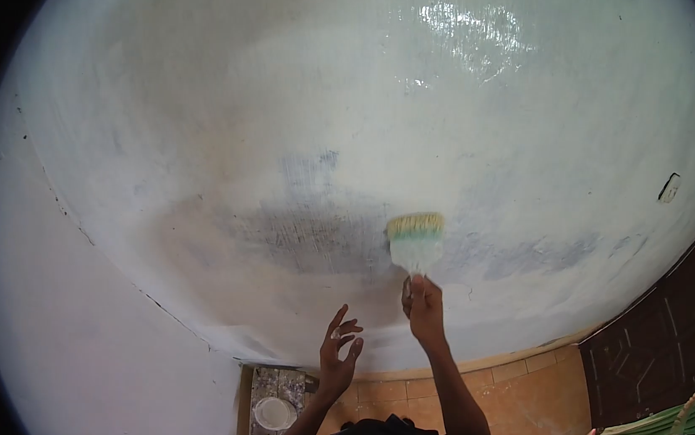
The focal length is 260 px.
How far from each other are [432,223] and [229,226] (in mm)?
283

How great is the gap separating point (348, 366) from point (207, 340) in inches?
28.59

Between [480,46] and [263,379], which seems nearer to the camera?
[480,46]

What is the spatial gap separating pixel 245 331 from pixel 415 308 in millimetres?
601

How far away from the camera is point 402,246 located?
0.343 m

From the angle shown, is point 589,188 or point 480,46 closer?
point 480,46

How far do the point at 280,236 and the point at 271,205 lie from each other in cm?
6.1

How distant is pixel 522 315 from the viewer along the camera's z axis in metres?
0.622

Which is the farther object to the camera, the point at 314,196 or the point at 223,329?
the point at 223,329

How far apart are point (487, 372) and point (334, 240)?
1608 millimetres

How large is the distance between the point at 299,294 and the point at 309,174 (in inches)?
11.56

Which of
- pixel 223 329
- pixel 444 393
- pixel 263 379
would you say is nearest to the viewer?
pixel 444 393

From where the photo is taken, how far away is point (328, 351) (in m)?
0.405

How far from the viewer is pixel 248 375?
1.080 m

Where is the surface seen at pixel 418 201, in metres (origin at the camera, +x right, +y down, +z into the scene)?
(0.087, -0.020, 0.310)

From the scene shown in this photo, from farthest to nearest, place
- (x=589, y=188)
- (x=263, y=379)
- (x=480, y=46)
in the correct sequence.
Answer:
(x=263, y=379), (x=589, y=188), (x=480, y=46)

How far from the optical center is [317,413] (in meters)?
0.365

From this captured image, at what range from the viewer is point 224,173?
0.279m

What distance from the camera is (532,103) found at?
0.198m

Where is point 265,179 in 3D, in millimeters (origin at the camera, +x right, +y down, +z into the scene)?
(-95, -44, 288)

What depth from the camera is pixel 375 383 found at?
51.77 inches

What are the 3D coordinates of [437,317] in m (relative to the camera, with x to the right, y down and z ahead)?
(0.137, 0.153, 0.360)

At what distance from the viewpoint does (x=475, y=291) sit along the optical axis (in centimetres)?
48.3
